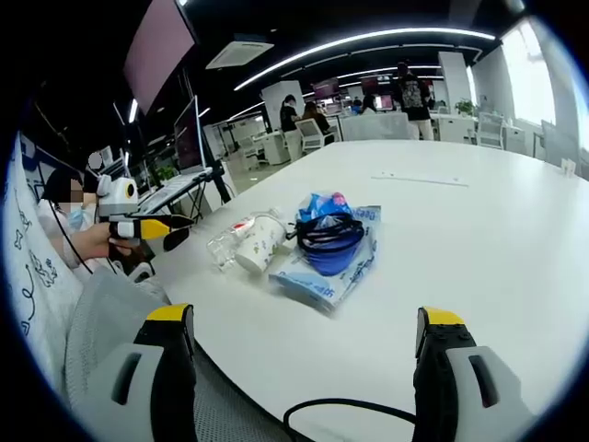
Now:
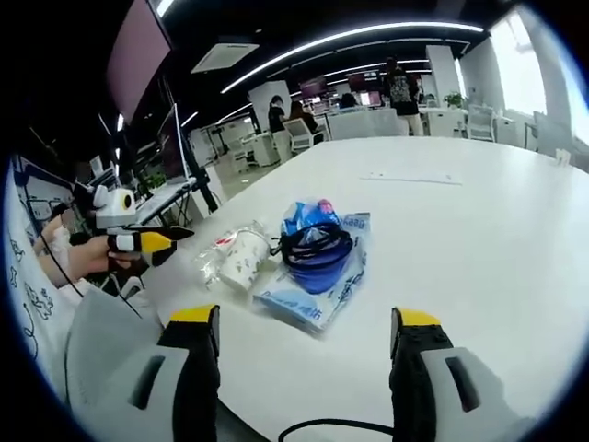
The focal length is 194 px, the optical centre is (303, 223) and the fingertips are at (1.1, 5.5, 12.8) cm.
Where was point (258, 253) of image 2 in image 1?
[274, 237]
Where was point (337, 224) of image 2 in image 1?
[349, 214]
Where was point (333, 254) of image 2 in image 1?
[346, 240]
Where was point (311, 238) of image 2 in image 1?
[326, 224]
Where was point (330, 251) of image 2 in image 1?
[343, 237]
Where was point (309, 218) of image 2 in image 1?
[323, 209]
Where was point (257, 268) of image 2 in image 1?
[273, 251]
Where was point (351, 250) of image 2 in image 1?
[362, 237]
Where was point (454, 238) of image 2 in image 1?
[459, 233]
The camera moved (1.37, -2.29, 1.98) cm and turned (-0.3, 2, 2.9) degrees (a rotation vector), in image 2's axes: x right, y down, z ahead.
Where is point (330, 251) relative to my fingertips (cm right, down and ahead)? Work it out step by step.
In image 1: (343, 237)
Lens distortion: small
With the camera's turn undone = (343, 237) rotated by (0.3, -2, -2.9) degrees = (337, 234)
Shift in y = 234 − 251 = -17 px
Pixels from centre = 234 − 223 = 11 px
Depth = (focal length × move down − pixels from centre × move ahead) ÷ shift = (194 × (-2.29) − 11 × 1.98) ÷ (-17) = (-444.26 − 21.78) ÷ (-17) = -466.04 ÷ (-17) = 27.4 cm
Right of the camera = (x − centre x) × depth ÷ focal length = (330 − 303) × 27.4 ÷ 194 = 3.8 cm
Down from the camera = (y − centre y) × depth ÷ focal length = (251 − 223) × 27.4 ÷ 194 = 4.0 cm
From the fingertips = (right, down, depth) − fingertips = (3.8, 4.0, 27.4) − (1.1, 5.5, 12.8) = (2.7, -1.5, 14.6) cm
If I closed now, would that point be between the fingertips? no
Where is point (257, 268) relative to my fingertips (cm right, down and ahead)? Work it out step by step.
In image 1: (273, 251)
Lens distortion: too large to triangulate
Depth by eye ≈ 28.4 cm
Right of the camera ≈ -7.1 cm
Down from the camera ≈ 6.8 cm
From the fingertips = (right, down, depth) − fingertips = (-7.1, 6.8, 28.4) − (1.1, 5.5, 12.8) = (-8.2, 1.3, 15.6) cm
If I closed now, would that point be between the fingertips? no
